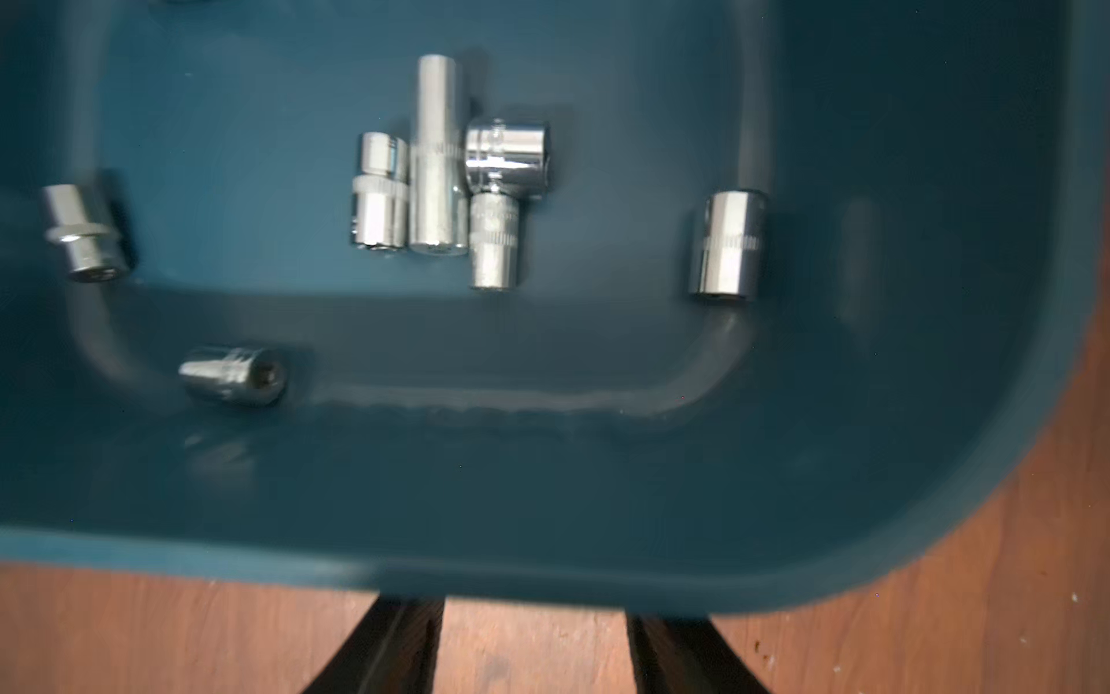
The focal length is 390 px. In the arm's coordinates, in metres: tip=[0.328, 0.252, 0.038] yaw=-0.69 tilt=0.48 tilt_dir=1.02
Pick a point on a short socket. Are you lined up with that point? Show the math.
Short socket: pixel (730, 237)
Going straight down, the gripper lands at: (550, 518)
Error right in the picture ~ 0.046 m
Error up in the picture ~ 0.076 m
Picture right, in the arm's axes = (cos(yaw), sin(yaw)) = (cos(-0.69), sin(-0.69)) = (0.771, -0.637)
Picture up, in the arm's axes = (-sin(yaw), cos(yaw)) = (0.637, 0.771)
Move = error right * picture right + error up * picture up = 0.046 * (0.771, -0.637) + 0.076 * (0.637, 0.771) = (0.084, 0.029) m
New position = tip + move = (0.328, 0.252) + (0.084, 0.029) = (0.412, 0.281) m
Length of the move = sqrt(0.084**2 + 0.029**2) = 0.089 m
Lined up (within 0.02 m)? 0.089 >= 0.02, so no
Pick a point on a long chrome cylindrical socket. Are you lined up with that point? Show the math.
Long chrome cylindrical socket: pixel (437, 208)
Going straight down, the gripper lands at: (550, 518)
Error right in the picture ~ -0.031 m
Error up in the picture ~ 0.085 m
Picture right, in the arm's axes = (cos(yaw), sin(yaw)) = (cos(-0.69), sin(-0.69)) = (0.771, -0.637)
Picture up, in the arm's axes = (-sin(yaw), cos(yaw)) = (0.637, 0.771)
Move = error right * picture right + error up * picture up = -0.031 * (0.771, -0.637) + 0.085 * (0.637, 0.771) = (0.030, 0.085) m
New position = tip + move = (0.328, 0.252) + (0.030, 0.085) = (0.358, 0.337) m
Length of the move = sqrt(0.030**2 + 0.085**2) = 0.090 m
Lined up (within 0.02 m)? 0.090 >= 0.02, so no
